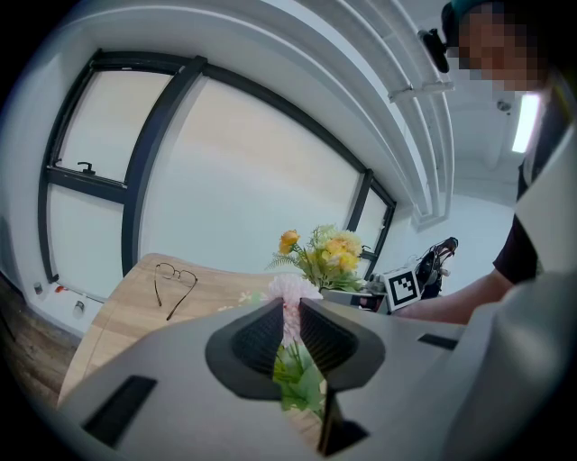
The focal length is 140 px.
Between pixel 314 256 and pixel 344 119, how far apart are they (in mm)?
993

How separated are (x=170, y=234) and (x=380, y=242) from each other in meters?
2.350

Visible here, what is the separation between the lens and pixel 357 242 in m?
0.284

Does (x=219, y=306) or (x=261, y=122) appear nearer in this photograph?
(x=219, y=306)

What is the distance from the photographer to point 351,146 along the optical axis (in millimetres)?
1013

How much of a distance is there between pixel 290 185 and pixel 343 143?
0.631 metres

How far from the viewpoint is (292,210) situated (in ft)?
3.403

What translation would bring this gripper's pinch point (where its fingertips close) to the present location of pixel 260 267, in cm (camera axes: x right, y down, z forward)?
(-22.8, 23.6, 91.8)

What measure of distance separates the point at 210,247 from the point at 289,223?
0.595 m

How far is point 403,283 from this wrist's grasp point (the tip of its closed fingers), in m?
0.216

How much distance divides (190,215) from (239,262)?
1.497 ft

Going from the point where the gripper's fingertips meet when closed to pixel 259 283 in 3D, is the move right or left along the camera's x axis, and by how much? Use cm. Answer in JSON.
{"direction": "left", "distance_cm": 12.7}

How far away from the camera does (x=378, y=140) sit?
32.10 inches

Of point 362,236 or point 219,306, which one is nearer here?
point 219,306

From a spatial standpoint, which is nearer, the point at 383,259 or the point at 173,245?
the point at 173,245

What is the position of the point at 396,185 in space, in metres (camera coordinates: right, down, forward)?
(1.237, -0.518, 1.283)

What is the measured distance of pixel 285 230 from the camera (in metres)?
1.050

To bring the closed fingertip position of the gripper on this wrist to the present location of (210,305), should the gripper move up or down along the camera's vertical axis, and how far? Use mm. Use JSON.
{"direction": "down", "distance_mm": 149}

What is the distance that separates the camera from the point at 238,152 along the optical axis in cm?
75.6

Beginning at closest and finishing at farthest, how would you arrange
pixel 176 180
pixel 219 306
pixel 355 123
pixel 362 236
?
pixel 219 306, pixel 176 180, pixel 355 123, pixel 362 236

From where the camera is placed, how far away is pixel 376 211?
1595 millimetres

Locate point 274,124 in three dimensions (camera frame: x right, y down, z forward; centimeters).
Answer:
(-9.5, -73.7, 80.0)

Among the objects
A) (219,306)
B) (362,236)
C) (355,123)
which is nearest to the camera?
(219,306)

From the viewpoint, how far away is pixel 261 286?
19.95 inches

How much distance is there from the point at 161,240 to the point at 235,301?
70.0cm

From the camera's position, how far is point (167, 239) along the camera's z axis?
67.7 centimetres

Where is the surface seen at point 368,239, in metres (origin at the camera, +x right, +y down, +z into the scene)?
(1.060, 0.109, 1.655)
